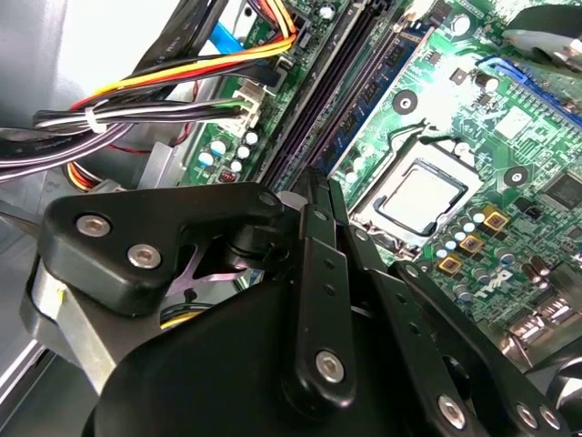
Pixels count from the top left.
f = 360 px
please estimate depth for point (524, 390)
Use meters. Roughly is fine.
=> 0.09 m
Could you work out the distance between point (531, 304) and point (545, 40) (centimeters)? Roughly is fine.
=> 19 cm
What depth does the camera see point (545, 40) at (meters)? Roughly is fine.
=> 0.11 m
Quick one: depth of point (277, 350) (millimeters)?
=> 70 mm
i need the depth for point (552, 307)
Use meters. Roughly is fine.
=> 0.23 m
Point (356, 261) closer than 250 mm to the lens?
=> yes
